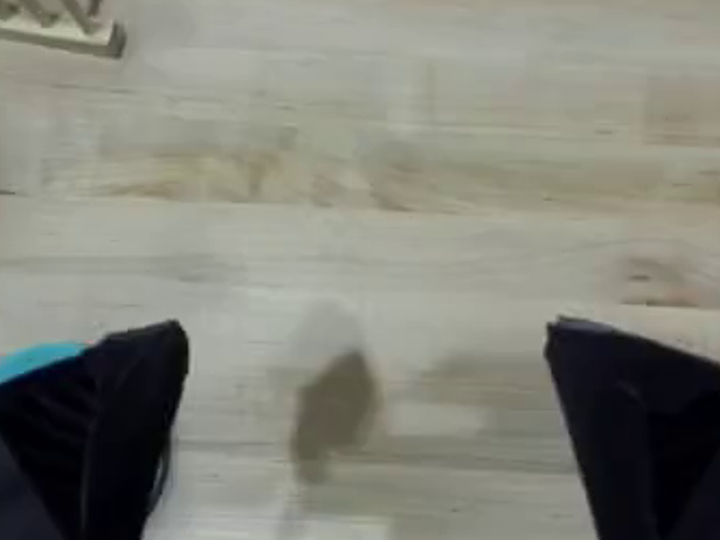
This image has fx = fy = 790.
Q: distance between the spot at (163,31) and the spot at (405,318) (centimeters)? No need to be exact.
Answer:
Approximately 22 centimeters.
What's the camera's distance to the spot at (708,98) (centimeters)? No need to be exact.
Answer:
Approximately 44 centimeters.
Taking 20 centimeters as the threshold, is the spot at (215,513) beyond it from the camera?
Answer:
Yes.
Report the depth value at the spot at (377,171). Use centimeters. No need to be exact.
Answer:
Approximately 44 centimeters.
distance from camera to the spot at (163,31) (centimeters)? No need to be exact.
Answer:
Approximately 46 centimeters.
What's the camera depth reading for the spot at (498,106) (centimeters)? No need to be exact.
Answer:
Approximately 45 centimeters.
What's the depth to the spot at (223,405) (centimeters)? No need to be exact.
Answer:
Approximately 42 centimeters.
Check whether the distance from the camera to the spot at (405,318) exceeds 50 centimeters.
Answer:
No.
